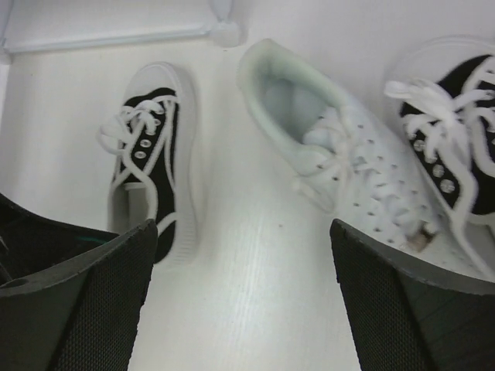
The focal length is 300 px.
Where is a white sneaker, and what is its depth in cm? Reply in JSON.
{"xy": [356, 170], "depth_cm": 21.2}
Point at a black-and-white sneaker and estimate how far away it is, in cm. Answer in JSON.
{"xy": [153, 127], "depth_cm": 30.6}
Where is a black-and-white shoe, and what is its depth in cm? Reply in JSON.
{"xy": [447, 115], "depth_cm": 21.6}
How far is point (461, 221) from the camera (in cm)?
20.1
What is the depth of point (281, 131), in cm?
24.5
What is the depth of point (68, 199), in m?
0.42
